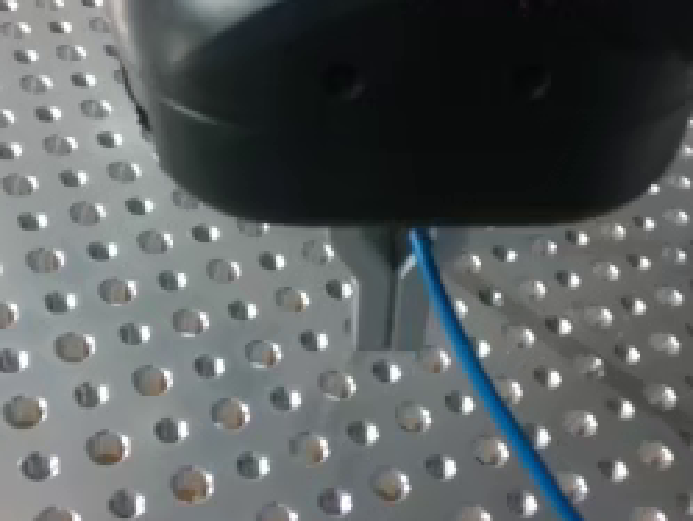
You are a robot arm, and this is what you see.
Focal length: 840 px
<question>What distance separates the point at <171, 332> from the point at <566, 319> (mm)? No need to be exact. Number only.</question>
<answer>111</answer>
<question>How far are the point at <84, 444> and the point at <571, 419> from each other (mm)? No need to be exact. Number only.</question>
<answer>122</answer>
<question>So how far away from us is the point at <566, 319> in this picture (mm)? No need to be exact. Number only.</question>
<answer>242</answer>
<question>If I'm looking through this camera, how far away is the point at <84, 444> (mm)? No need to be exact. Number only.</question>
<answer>182</answer>
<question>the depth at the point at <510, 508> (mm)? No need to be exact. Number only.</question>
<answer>198</answer>
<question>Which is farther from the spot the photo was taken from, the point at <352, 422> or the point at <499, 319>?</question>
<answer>point at <499, 319></answer>
